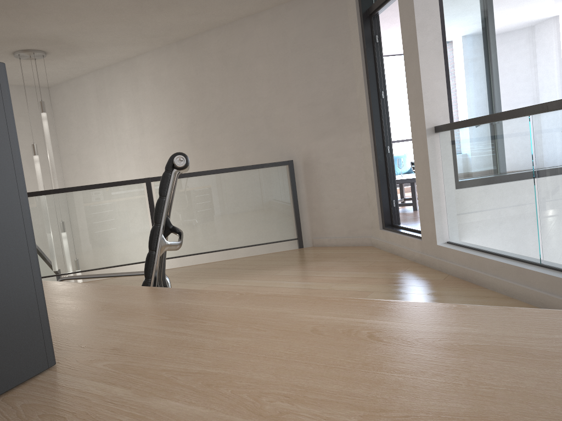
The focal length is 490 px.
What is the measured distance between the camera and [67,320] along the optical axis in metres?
0.72

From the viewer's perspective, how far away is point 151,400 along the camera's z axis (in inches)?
16.5

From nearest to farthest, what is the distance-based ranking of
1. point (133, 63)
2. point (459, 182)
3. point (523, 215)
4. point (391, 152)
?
point (523, 215)
point (459, 182)
point (391, 152)
point (133, 63)

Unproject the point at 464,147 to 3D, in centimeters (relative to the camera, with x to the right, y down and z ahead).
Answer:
(126, -44, 335)

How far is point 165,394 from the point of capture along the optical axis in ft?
1.40

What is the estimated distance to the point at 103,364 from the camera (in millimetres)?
519

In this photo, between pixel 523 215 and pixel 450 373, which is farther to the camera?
pixel 523 215

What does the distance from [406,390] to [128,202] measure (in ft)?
16.7

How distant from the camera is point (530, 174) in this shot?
2.74m

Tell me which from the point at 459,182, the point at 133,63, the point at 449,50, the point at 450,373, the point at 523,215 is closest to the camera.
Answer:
the point at 450,373

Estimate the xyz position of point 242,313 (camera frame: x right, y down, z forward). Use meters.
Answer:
(-0.05, 0.14, 0.64)

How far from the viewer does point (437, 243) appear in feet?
12.3

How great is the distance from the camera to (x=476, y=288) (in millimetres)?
3171

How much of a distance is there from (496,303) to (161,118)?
509cm

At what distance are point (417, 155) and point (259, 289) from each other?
5.39 ft

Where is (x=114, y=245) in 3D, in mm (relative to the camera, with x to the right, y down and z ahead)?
(-1764, 375, 5155)

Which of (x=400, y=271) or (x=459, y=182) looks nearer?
(x=459, y=182)

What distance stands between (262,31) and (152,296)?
17.0ft

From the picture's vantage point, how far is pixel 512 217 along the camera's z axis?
295cm

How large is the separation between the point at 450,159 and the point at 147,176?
4.61 meters

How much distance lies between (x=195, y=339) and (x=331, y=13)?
4.99 metres

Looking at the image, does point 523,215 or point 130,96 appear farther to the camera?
point 130,96

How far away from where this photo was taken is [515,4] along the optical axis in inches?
154
